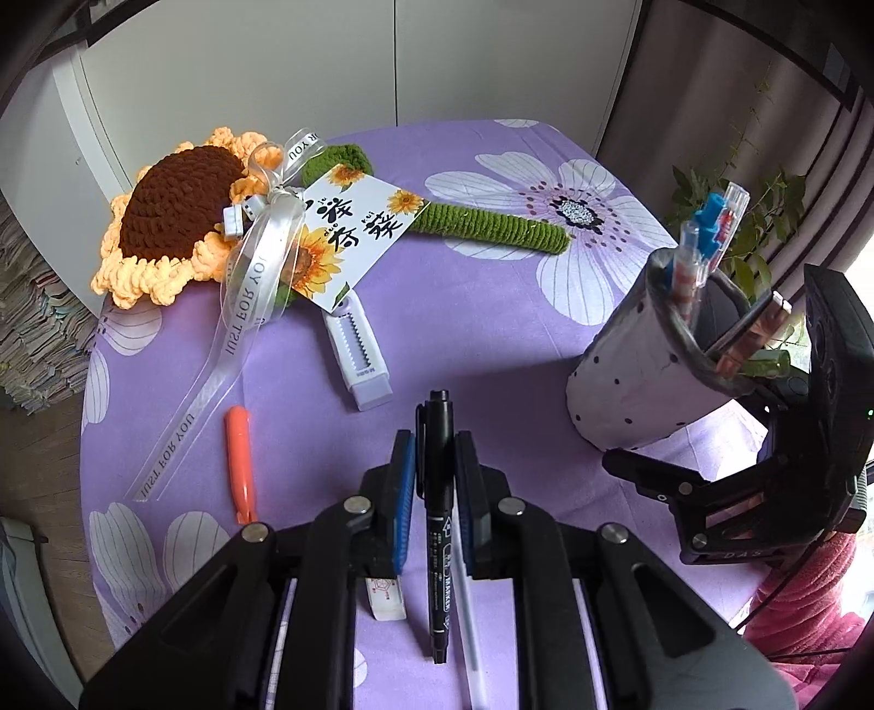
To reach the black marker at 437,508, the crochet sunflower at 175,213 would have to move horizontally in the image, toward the right.
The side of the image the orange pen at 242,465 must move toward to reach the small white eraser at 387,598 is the right.
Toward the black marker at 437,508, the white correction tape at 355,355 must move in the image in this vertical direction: down.
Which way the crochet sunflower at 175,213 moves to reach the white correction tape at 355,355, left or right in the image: right.
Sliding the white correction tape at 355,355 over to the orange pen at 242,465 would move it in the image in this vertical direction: down.
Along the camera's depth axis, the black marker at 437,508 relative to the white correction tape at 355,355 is closer.
